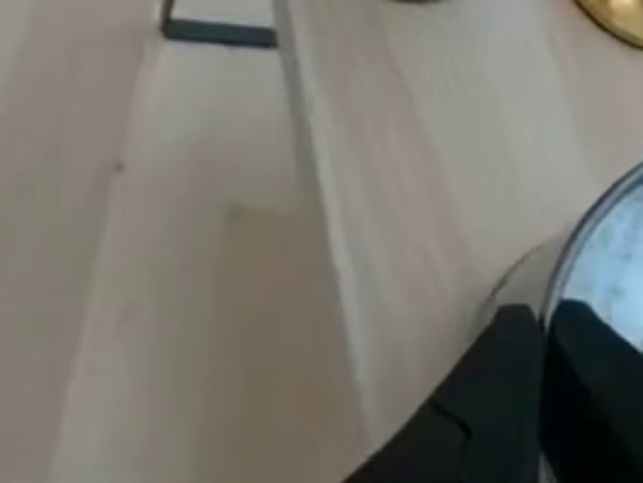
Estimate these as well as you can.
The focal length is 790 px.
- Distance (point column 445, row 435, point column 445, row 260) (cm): 13
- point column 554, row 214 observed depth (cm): 22
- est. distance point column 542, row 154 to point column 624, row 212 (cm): 11
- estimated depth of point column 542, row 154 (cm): 22
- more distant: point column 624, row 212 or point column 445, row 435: point column 624, row 212
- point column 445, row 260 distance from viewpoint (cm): 20
